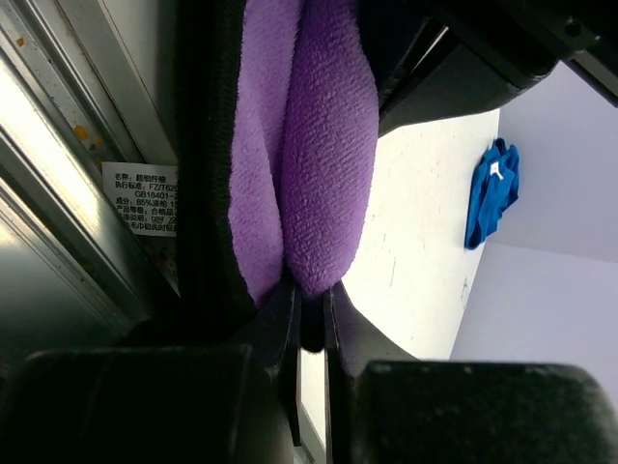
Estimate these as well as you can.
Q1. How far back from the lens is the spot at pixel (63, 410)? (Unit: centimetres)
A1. 3.1 cm

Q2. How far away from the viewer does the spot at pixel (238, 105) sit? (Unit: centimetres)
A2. 9.1 cm

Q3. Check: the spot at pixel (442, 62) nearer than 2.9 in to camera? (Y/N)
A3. N

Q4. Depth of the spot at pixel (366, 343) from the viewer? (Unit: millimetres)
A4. 82 mm

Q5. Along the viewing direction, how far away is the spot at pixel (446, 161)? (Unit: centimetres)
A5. 40.3 cm

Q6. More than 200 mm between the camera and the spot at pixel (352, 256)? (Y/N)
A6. N

